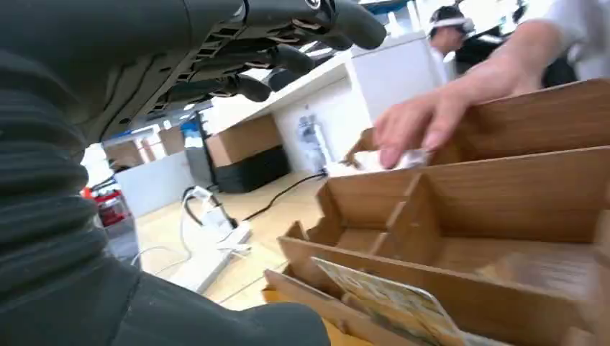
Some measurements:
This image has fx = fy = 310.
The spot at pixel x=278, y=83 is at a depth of 79 centimetres.
